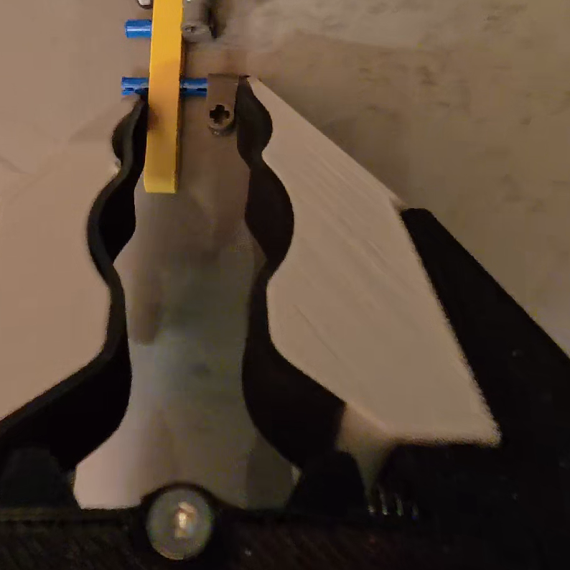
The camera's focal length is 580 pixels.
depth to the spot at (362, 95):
14.8 centimeters
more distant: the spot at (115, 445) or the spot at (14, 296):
the spot at (115, 445)
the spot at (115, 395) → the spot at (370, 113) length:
10.4 centimeters
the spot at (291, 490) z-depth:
15.3 centimeters
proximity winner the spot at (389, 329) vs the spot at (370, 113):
the spot at (389, 329)
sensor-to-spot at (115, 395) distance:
7.5 centimeters
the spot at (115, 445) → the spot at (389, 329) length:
9.5 centimeters
